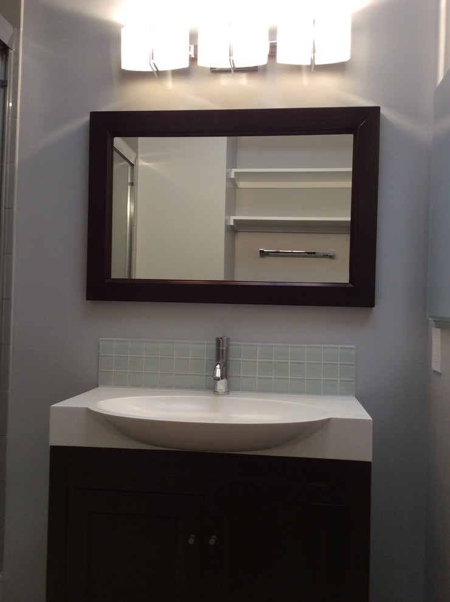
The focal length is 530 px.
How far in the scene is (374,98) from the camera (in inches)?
67.2

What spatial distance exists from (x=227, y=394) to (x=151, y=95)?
3.40ft

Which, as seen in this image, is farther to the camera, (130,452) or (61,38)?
(61,38)

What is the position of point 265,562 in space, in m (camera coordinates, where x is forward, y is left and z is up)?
(1.36, -0.10, -0.67)

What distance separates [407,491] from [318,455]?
1.74 ft

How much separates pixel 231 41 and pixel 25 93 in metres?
0.74

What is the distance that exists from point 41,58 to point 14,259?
0.70 meters

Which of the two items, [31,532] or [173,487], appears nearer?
[173,487]

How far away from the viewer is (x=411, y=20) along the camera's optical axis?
5.54 feet

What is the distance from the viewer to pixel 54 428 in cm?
143

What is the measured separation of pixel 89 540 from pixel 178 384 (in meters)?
0.56

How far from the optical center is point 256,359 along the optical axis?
1.76m

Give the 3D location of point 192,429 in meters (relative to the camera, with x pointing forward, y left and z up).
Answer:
(1.30, 0.08, -0.32)

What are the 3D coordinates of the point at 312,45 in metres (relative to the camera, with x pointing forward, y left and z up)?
(1.67, -0.27, 0.80)

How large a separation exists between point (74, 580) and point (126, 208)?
1128 mm

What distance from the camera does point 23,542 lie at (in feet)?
6.00

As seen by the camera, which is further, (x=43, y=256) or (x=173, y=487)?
(x=43, y=256)

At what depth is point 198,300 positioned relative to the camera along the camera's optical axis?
5.76 ft

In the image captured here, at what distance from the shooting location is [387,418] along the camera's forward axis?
170 cm

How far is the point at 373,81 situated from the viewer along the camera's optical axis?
5.61 feet

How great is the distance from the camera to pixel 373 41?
171 centimetres
